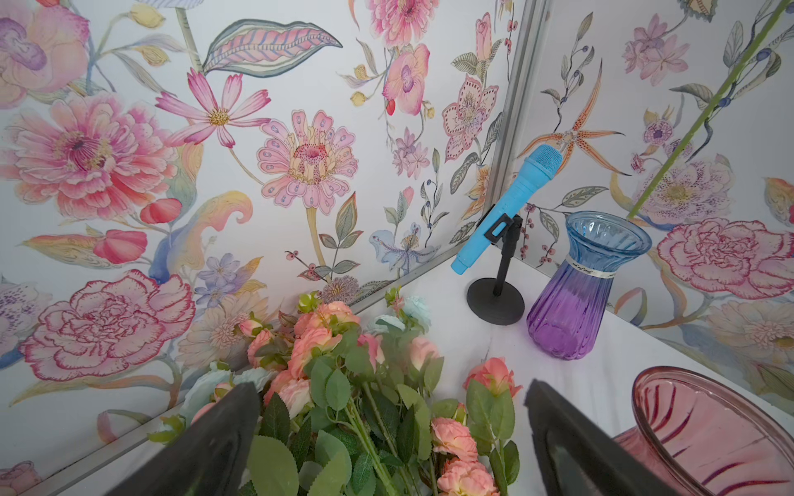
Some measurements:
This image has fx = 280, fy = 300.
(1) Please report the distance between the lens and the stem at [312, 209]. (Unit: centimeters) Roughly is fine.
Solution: 43 cm.
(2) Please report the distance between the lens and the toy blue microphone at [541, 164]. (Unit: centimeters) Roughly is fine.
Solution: 41 cm.
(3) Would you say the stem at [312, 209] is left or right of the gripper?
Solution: Left.
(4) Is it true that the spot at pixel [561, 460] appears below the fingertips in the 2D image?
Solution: Yes.
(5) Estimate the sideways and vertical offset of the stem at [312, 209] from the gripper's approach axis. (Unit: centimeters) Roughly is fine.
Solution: 12 cm left / 7 cm down.
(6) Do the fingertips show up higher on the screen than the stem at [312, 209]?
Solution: No.
